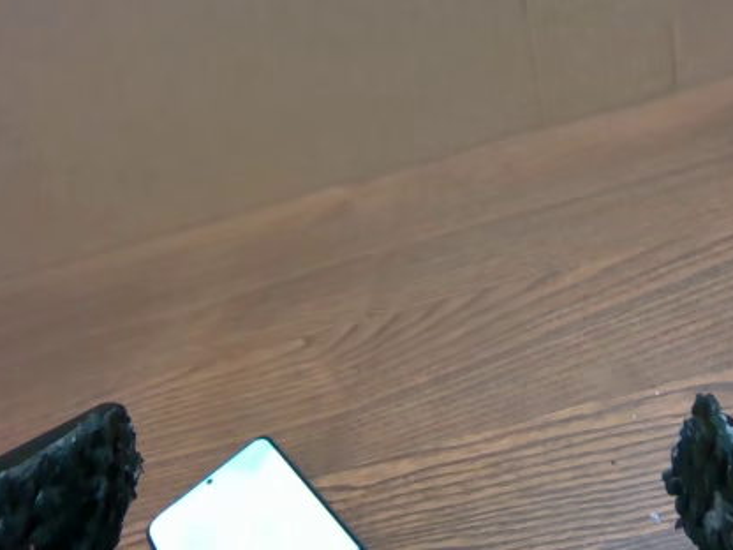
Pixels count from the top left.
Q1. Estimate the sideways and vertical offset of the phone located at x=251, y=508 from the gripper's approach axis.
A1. 3.2 in to the left and 6.8 in down

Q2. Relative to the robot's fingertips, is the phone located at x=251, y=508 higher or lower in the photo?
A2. lower

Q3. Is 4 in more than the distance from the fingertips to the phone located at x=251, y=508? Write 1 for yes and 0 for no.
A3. 0

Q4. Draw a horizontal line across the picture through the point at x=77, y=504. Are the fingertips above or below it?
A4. above

